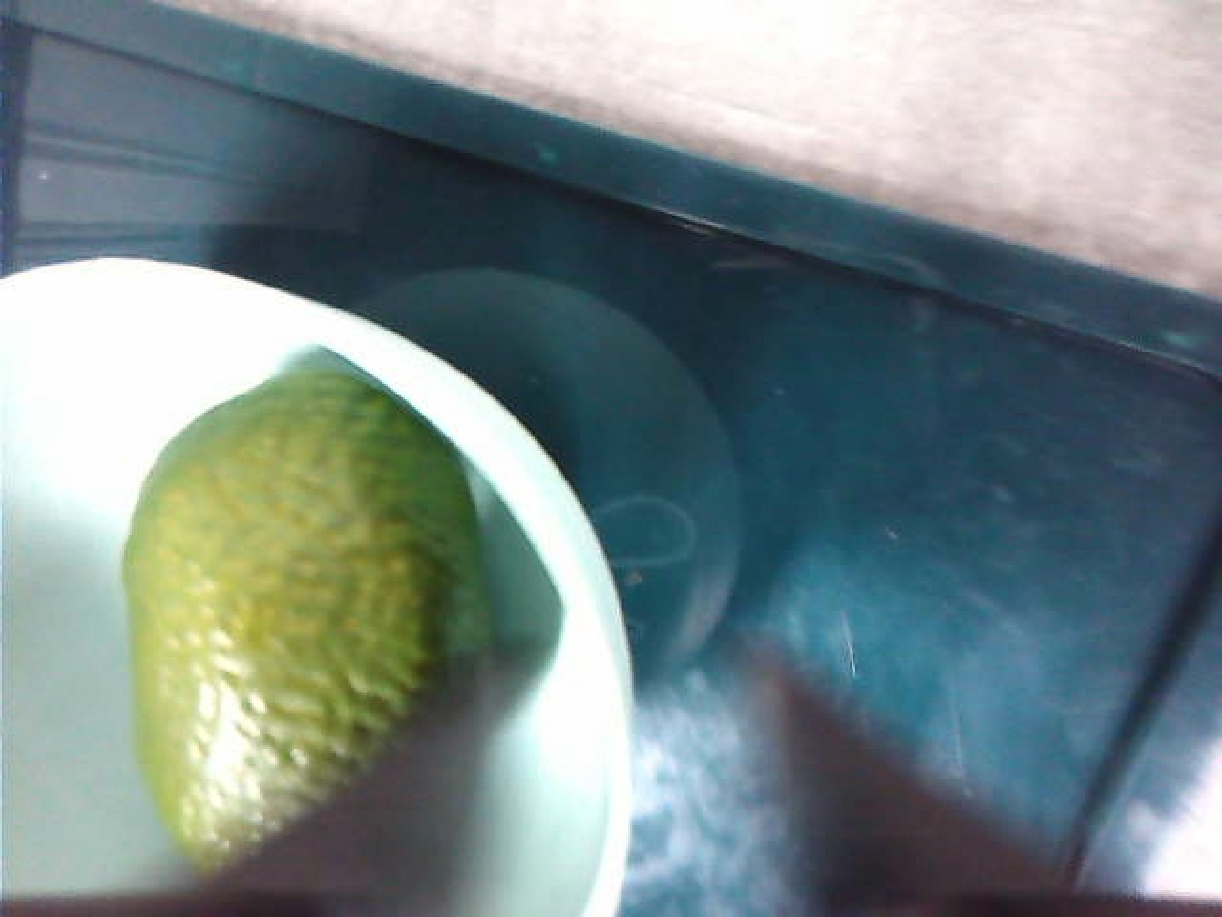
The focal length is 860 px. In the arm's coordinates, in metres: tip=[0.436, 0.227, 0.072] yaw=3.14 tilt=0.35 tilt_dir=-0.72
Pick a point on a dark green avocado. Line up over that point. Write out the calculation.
Dark green avocado: at (296, 602)
Going straight down, the gripper lands at: (633, 662)
Error right in the picture ~ -0.038 m
Error up in the picture ~ 0.012 m
Picture right, in the arm's axes = (cos(yaw), sin(yaw)) = (cos(3.14), sin(3.14)) = (-1.000, 0.002)
Picture up, in the arm's axes = (-sin(yaw), cos(yaw)) = (-0.002, -1.000)
Move = error right * picture right + error up * picture up = -0.038 * (-1.000, 0.002) + 0.012 * (-0.002, -1.000) = (0.038, -0.012) m
Goal = tip + move = (0.436, 0.227) + (0.038, -0.012) = (0.474, 0.215) m
Length of the move = sqrt(0.038**2 + (-0.012)**2) = 0.040 m
Already lined up (within 0.02 m)? 0.040 >= 0.02, so no
